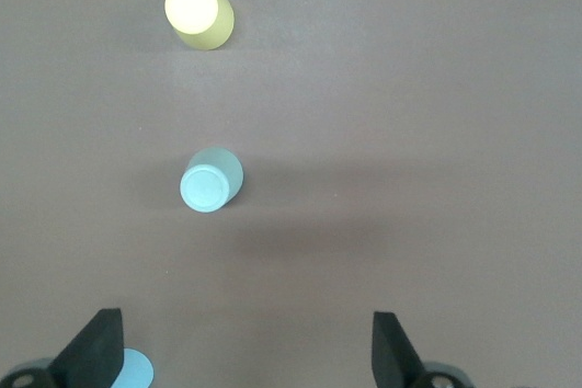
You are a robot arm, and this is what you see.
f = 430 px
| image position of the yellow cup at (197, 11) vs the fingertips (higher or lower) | Higher |
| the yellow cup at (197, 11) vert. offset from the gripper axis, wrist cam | Up by 19.0 cm |
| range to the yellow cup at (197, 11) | 44.6 cm |
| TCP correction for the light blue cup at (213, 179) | Left by 6.2 cm, up by 0.9 cm |
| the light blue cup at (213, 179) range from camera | 48.0 cm |
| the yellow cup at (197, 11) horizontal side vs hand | Left |
